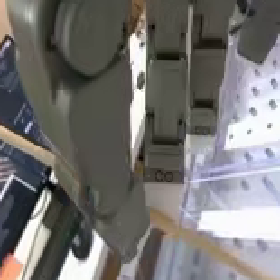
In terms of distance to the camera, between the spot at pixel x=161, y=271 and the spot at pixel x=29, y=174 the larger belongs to the spot at pixel x=29, y=174.
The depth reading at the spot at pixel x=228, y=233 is 25 cm.
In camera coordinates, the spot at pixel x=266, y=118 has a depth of 27 cm.
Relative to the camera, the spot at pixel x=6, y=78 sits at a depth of 89 cm.
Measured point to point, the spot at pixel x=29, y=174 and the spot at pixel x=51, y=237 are 19 cm apart.
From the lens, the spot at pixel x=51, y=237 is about 81 cm away.
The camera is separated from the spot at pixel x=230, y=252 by 24 cm.
